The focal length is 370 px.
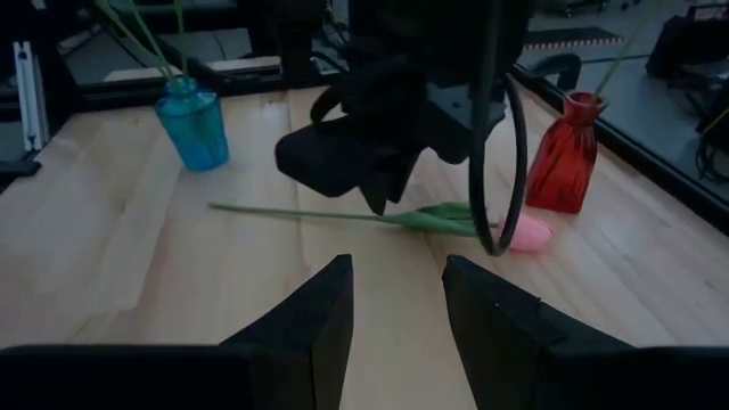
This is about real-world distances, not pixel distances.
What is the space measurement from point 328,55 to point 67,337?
0.518m

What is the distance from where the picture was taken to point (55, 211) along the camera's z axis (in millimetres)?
392

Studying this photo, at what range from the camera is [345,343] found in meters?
0.088

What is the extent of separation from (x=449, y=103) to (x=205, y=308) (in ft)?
0.793

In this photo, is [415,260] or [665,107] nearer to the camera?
[415,260]

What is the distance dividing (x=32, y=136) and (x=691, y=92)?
3.216 meters

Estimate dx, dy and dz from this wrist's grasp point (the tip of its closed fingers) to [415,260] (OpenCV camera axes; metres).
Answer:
(0.031, 0.029, 0.219)

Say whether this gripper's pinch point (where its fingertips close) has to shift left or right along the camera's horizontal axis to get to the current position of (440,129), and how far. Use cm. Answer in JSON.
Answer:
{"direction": "right", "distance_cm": 3.9}

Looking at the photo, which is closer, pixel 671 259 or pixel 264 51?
pixel 671 259

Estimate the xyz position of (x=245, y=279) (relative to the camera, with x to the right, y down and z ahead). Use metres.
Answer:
(-0.105, 0.062, 0.316)

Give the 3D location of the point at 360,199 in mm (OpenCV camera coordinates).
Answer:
(-8, -7, 395)

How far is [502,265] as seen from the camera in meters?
0.321

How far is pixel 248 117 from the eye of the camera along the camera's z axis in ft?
1.793

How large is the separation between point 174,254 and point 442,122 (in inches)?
10.45

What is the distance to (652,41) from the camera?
10.492 feet

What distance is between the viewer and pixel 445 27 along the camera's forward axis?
174 millimetres

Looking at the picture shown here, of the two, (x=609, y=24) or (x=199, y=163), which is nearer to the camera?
(x=199, y=163)

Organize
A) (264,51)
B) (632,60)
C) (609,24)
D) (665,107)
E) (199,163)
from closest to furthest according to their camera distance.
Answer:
1. (199,163)
2. (264,51)
3. (665,107)
4. (632,60)
5. (609,24)

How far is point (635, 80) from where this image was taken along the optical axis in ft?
8.527

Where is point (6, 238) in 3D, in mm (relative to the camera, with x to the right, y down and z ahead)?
(-356, 31, 362)

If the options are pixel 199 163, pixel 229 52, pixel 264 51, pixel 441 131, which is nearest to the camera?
pixel 441 131

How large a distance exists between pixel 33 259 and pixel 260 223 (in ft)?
0.678

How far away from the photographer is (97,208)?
0.394 metres

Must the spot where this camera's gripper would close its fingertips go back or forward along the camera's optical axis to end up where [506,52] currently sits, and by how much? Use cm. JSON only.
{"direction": "forward", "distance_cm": 9.6}

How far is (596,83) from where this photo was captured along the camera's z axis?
2.579 meters

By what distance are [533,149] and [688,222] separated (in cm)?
17.2

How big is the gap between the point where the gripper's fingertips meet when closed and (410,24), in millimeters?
132
